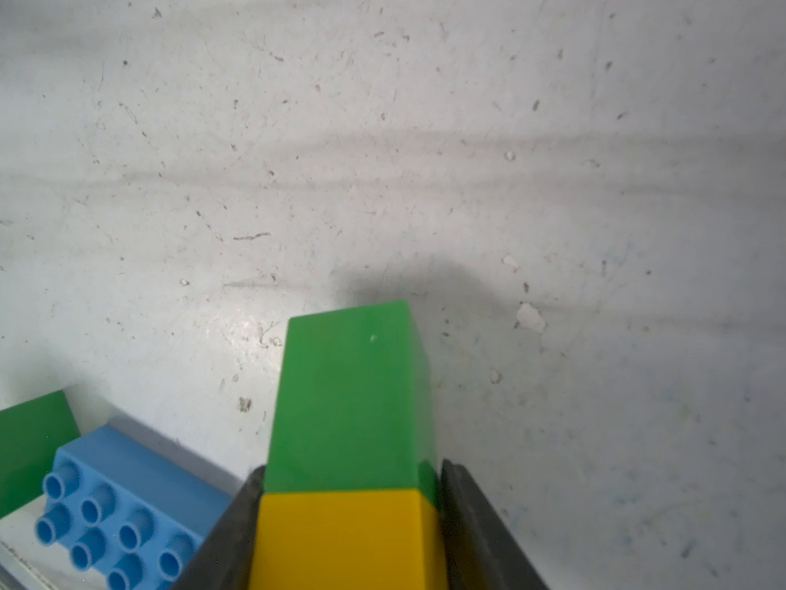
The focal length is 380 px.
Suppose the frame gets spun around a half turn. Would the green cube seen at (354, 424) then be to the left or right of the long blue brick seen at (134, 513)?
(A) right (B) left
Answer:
B
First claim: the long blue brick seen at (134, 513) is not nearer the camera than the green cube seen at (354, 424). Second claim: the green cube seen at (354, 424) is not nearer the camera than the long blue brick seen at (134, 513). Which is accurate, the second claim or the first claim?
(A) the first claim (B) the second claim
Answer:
A
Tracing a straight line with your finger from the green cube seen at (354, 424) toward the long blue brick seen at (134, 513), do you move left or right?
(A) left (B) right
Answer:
A
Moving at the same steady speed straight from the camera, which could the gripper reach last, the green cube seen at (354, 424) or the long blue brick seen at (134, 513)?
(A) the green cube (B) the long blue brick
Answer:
B
